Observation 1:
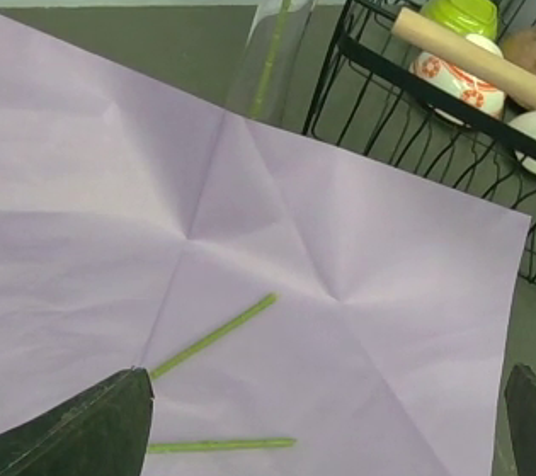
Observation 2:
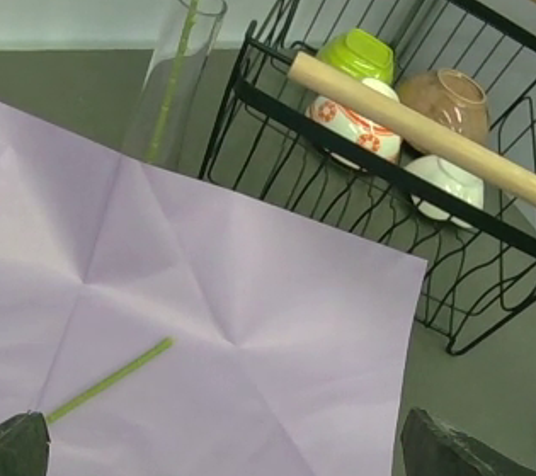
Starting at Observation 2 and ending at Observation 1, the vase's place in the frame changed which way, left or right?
right
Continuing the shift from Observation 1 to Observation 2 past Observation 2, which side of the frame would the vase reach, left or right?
left
